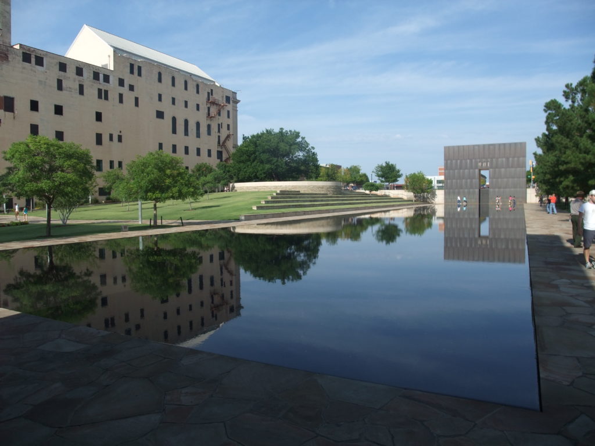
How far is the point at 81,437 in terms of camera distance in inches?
134

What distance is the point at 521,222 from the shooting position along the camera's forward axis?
91.9 ft

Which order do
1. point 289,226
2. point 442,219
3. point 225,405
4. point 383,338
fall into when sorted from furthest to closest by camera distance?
point 442,219 > point 289,226 > point 383,338 > point 225,405

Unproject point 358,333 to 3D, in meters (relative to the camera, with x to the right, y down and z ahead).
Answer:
(0.86, 1.57, 5.86)

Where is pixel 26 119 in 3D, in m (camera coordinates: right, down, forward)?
(-32.52, -12.37, 49.47)

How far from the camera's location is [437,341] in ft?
17.9

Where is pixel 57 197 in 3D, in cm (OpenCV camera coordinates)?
(-1354, -146, 2330)

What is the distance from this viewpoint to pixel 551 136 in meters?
32.3

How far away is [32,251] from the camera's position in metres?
16.0

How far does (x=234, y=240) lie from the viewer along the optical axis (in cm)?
1867

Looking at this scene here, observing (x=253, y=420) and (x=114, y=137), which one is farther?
(x=114, y=137)

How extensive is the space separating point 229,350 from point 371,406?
86.4 inches

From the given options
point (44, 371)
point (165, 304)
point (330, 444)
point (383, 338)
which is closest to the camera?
point (330, 444)

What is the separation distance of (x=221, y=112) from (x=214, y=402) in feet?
261

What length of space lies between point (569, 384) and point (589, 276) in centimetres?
640

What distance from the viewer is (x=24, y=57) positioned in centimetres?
4891

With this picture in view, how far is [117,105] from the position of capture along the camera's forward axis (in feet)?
196

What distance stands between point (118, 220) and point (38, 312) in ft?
94.2

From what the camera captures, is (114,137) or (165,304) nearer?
(165,304)

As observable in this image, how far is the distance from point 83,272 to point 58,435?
28.4 feet

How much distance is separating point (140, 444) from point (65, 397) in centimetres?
135

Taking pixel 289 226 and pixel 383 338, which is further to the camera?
pixel 289 226

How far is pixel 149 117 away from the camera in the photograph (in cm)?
6431
